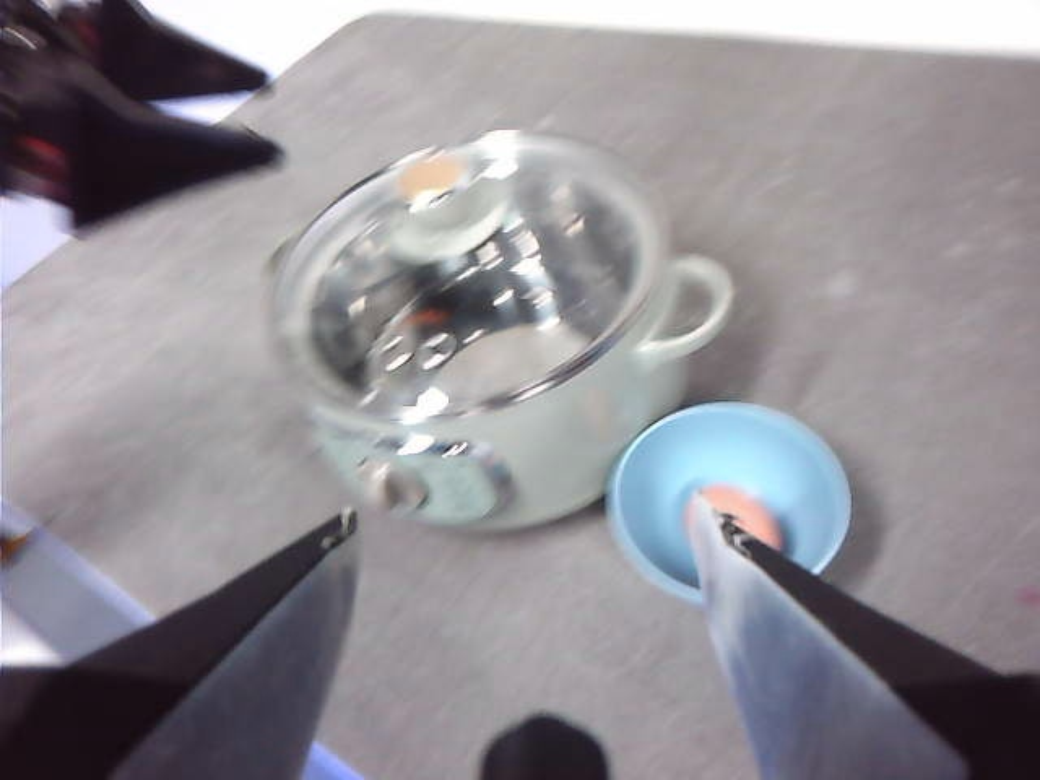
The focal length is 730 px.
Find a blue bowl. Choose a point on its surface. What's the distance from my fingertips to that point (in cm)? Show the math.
Where the fingertips would meet: at (532, 528), depth ≈ 13.4 cm
Blue bowl: at (805, 447), depth ≈ 40.0 cm
Forward = object depth - fingertip depth = 40.0 - 13.4 = 26.6 cm
Right of the fingertips ≈ 14.8 cm
Down from the fingertips ≈ 0.7 cm
Total distance = √(forward² + right² + down²) = √(26.6² + 14.8² + 0.7²) = 30.4 cm
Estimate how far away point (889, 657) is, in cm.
8.4
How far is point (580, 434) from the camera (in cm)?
38.7
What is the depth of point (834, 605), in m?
0.096
